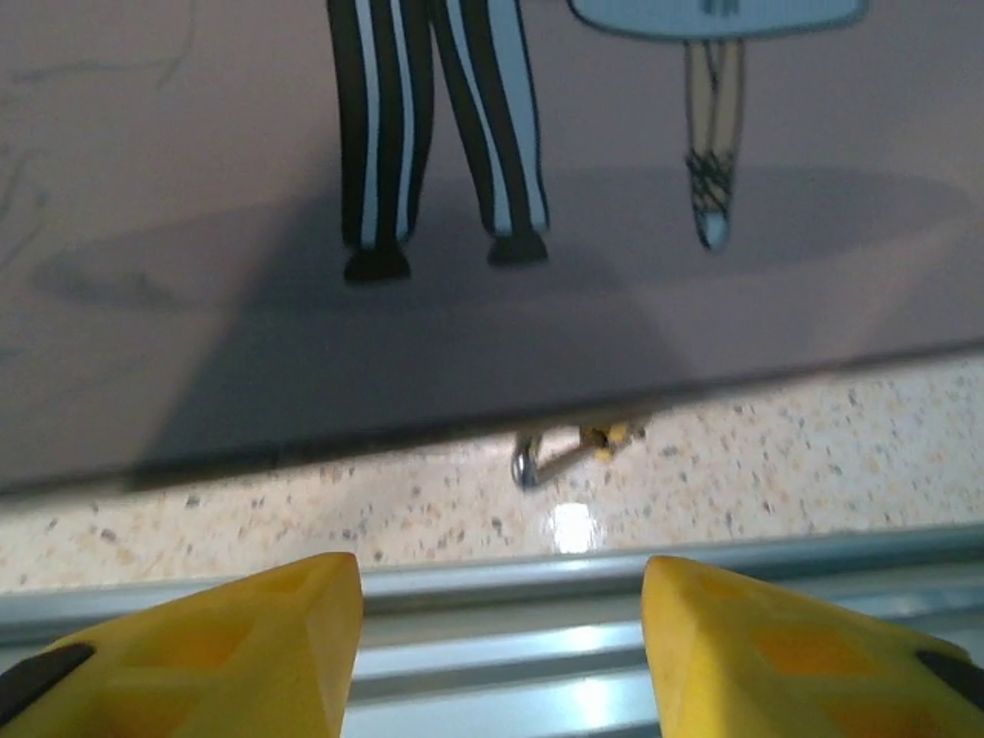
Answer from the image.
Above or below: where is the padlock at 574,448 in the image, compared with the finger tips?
In the image, the padlock at 574,448 is above the finger tips.
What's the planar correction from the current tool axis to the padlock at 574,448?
It's 0.020 metres to the right and 0.021 metres down in the gripper's frame.
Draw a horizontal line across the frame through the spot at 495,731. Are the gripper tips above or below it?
The gripper tips appear above the spot at 495,731 in the frame.
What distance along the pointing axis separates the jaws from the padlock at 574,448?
Roughly 0.069 metres.
